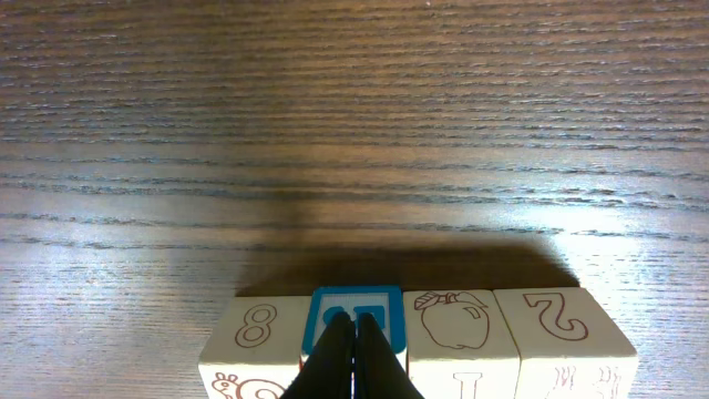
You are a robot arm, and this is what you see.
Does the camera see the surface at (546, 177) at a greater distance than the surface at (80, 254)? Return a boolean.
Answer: false
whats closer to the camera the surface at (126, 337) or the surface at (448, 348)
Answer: surface at (448, 348)
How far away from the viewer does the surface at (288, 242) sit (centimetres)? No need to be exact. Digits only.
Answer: 12
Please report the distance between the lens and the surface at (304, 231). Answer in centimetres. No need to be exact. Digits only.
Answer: 12
